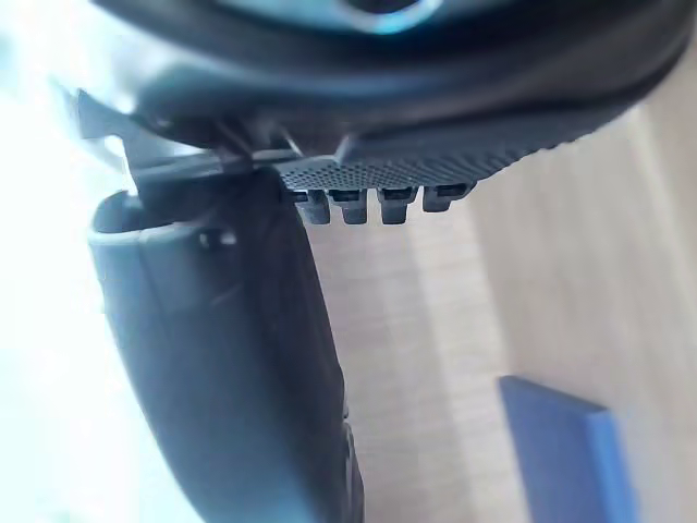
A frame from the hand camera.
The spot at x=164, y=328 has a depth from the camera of 0.04 m.
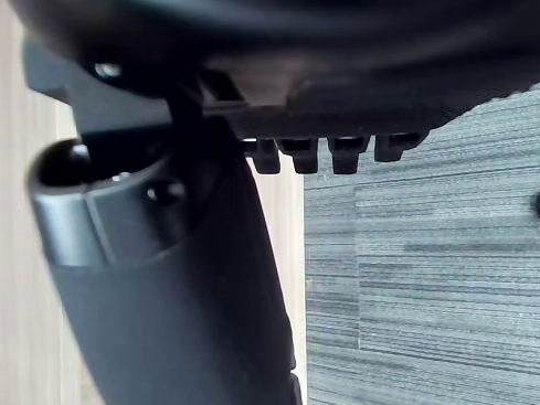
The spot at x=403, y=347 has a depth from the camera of 0.56 m.
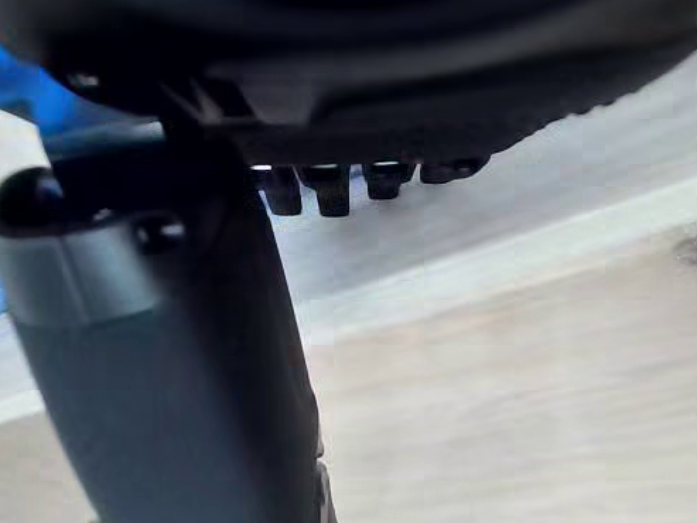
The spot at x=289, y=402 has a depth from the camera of 0.07 m.
